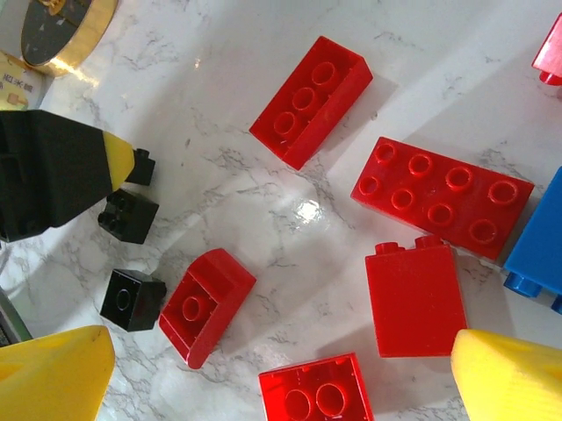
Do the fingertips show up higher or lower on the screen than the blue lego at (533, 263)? Lower
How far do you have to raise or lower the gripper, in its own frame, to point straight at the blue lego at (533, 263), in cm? Up 1.1 cm
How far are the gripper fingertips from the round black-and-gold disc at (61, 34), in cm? About 40.4 cm
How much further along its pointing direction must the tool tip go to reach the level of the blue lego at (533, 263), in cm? About 2.5 cm
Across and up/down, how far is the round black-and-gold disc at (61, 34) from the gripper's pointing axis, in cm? Left 22.7 cm; up 9.2 cm
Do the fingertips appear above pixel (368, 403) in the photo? Yes
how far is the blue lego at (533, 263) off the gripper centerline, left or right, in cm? Right 8.1 cm
